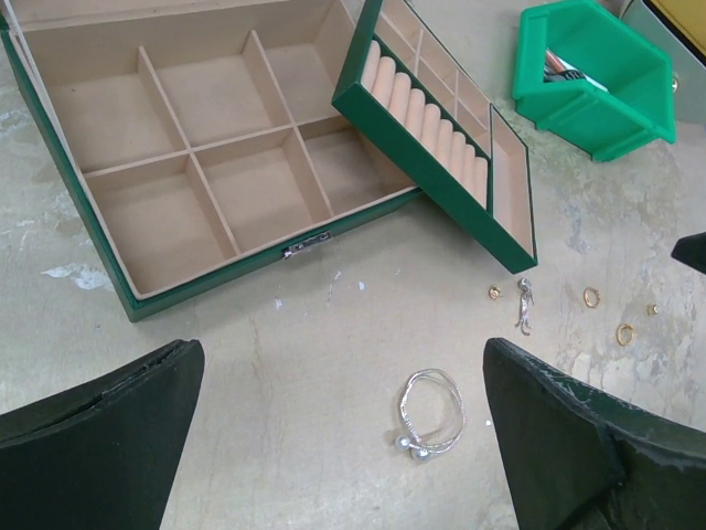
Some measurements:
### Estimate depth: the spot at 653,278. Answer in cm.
55 centimeters or so.

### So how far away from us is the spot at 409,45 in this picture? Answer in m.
That's 0.37 meters.

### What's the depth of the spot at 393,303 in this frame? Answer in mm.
Estimated at 395 millimeters.

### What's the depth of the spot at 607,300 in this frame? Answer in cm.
It's 51 centimeters away.

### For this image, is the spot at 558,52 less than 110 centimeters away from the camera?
yes

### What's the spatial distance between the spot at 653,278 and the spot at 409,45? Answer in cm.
About 41 centimeters, straight-line.

